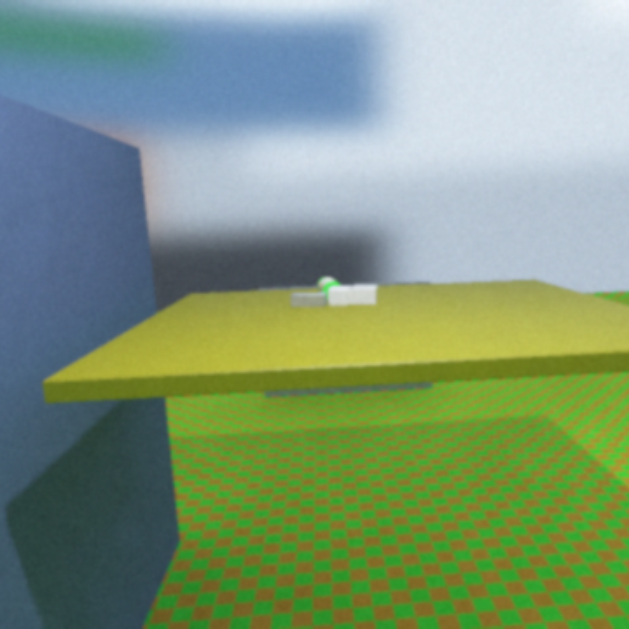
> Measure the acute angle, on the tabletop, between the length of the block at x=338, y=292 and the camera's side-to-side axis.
11 deg
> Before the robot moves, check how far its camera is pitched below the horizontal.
10 deg
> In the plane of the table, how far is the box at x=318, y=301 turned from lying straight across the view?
10 deg
